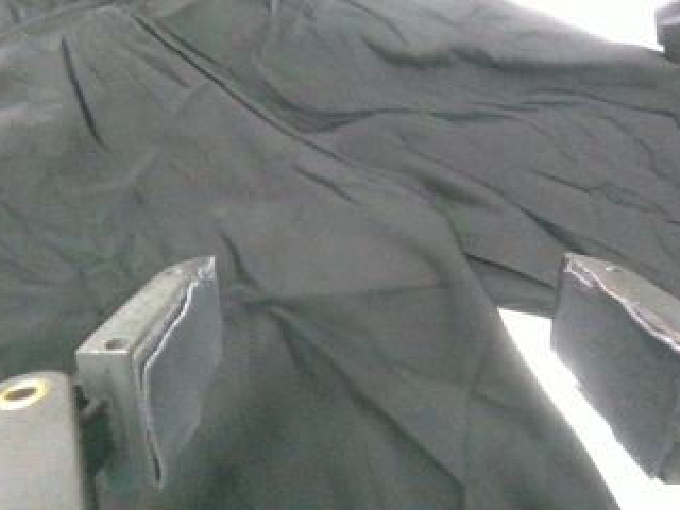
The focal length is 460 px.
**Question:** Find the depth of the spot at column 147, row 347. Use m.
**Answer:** From the viewpoint of this photo, the spot at column 147, row 347 is 0.068 metres away.

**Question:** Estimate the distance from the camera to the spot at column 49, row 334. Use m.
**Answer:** The spot at column 49, row 334 sits 0.140 metres from the camera.

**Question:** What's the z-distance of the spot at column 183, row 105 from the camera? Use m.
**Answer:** The spot at column 183, row 105 is at a depth of 0.185 metres.

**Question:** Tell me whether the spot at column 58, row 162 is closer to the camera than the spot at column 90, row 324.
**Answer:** no

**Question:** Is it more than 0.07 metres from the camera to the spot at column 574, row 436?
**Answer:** yes

